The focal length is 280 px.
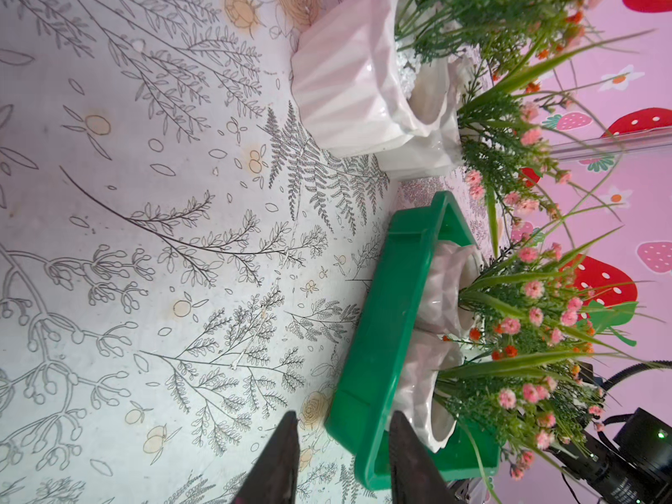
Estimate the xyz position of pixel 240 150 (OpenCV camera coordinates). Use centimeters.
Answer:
(-5.9, -5.9, 18.0)

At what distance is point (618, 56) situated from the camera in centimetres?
47.1

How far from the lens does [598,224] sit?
64.3 centimetres

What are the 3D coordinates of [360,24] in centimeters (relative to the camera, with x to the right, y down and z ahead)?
(1.5, -12.1, 16.3)

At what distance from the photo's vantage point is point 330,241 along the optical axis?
239 mm

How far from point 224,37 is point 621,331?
2.784 ft

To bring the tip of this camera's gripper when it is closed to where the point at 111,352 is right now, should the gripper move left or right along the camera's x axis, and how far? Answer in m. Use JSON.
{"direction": "left", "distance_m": 0.112}

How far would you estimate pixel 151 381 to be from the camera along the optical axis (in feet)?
0.497

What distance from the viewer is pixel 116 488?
0.467 feet

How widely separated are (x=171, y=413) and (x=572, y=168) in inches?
36.62

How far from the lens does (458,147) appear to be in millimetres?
228

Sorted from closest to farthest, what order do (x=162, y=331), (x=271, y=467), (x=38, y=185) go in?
1. (x=271, y=467)
2. (x=38, y=185)
3. (x=162, y=331)

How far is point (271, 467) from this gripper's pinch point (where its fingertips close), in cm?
3.2

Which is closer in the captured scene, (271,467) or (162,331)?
(271,467)

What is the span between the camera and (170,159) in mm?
154

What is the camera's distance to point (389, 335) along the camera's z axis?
0.234 metres

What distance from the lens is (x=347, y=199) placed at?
0.825ft

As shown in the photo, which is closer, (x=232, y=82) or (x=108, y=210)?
(x=108, y=210)

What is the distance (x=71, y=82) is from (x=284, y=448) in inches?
6.33

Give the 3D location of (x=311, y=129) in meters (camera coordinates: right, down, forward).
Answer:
(-0.017, -0.084, 0.212)

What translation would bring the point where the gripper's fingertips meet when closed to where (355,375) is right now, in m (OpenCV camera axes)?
(0.013, 0.047, 0.147)

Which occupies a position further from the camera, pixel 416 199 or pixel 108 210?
pixel 416 199

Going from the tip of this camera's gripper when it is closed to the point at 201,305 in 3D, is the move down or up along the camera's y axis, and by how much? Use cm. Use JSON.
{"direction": "up", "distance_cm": 2.3}

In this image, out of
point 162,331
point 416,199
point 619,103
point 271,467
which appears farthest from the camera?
point 619,103

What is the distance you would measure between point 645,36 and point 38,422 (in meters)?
0.791

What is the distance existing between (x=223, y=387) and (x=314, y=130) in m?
0.176

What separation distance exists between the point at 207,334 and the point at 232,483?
9.8 centimetres
